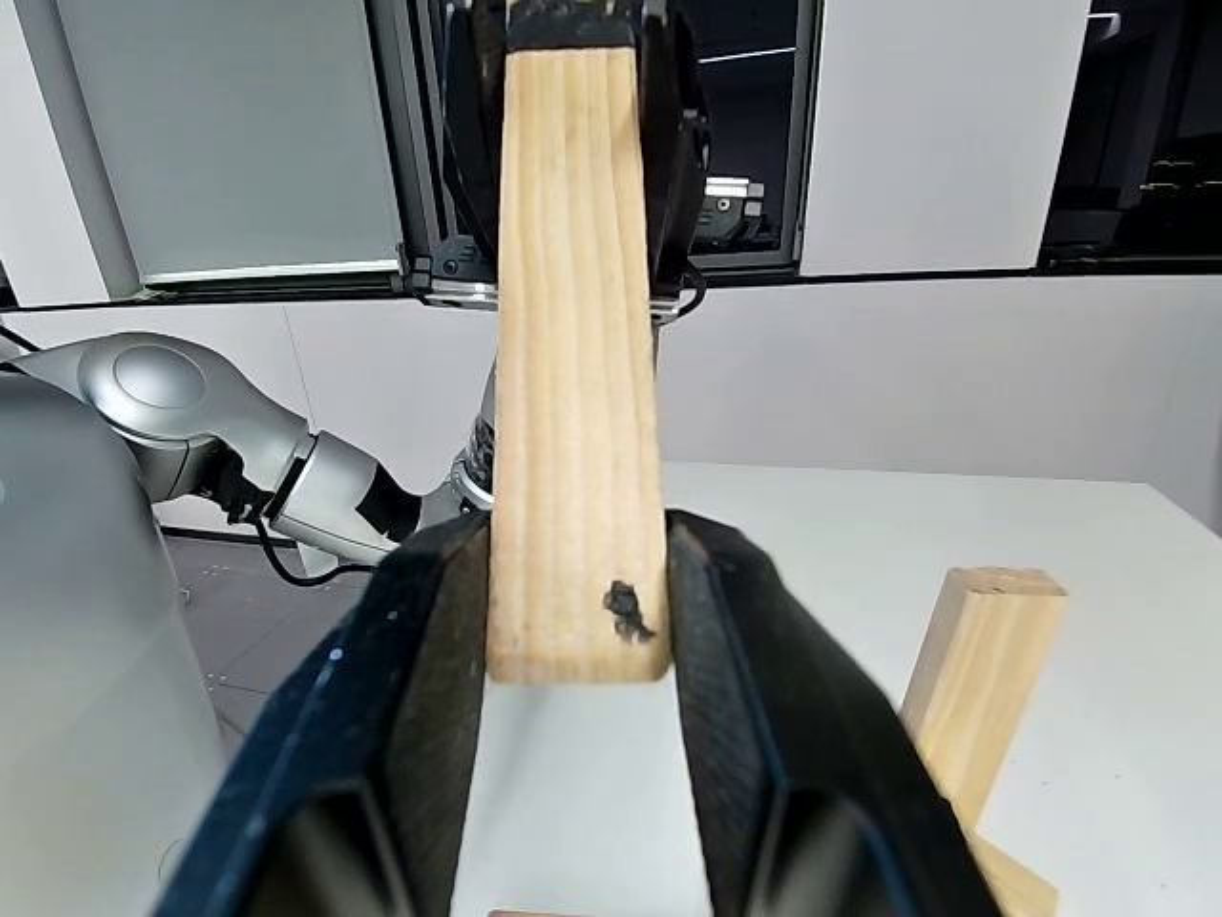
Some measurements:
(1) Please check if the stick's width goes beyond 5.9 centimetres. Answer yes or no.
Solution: No.
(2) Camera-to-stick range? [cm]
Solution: 11.4 centimetres.
